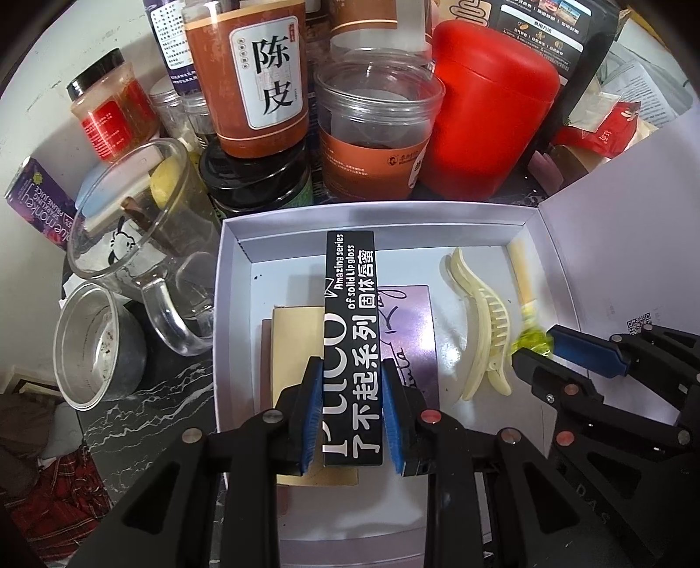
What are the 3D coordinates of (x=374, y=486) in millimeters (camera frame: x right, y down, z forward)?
(17, 127, 145)

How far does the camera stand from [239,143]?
0.400 ft

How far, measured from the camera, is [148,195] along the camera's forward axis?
195 mm

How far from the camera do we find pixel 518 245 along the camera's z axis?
0.617 feet

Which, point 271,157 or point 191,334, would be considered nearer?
point 191,334

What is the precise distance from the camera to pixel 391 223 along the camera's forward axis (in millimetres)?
170

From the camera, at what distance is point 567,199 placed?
0.14 m

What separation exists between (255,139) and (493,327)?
189 millimetres

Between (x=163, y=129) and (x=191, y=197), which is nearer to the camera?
(x=191, y=197)

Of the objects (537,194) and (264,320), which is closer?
(264,320)

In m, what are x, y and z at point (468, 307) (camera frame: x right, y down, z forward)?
(0.089, 0.009, 0.187)

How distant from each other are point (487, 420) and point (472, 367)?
1.75 inches

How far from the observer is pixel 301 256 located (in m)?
0.20

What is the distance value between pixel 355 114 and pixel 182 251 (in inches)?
4.64

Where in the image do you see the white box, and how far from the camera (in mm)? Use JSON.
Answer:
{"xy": [481, 214], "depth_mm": 164}

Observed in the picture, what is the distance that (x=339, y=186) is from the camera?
7.46 inches

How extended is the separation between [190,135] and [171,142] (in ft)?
0.37

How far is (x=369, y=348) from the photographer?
11.5cm
